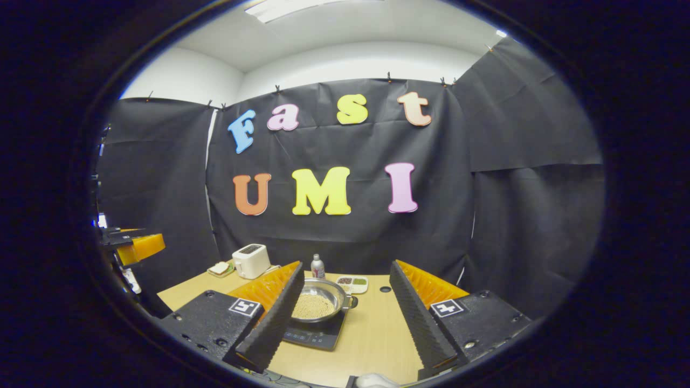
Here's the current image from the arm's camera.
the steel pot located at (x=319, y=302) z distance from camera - 0.552 m
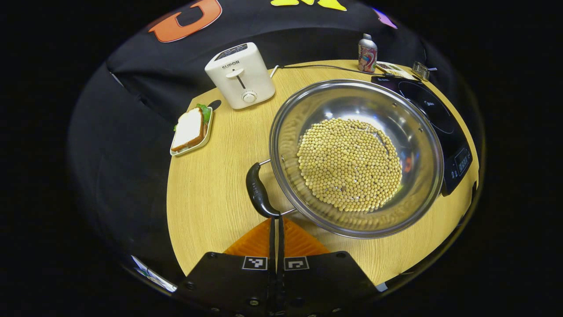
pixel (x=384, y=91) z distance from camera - 0.167 m
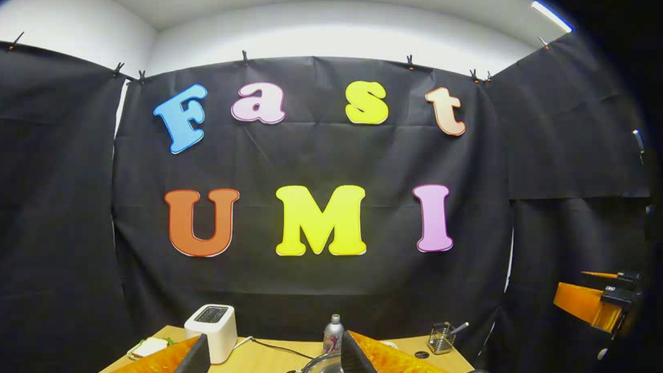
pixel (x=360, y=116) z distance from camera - 1.000 m
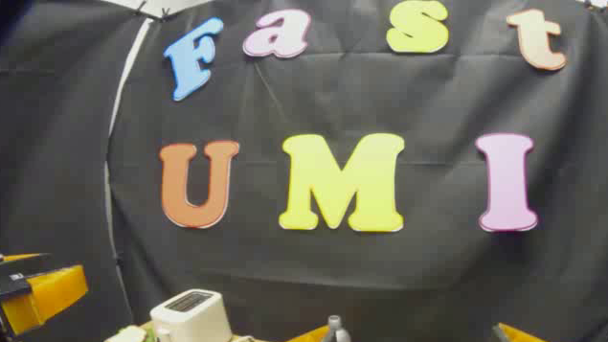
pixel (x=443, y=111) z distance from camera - 0.833 m
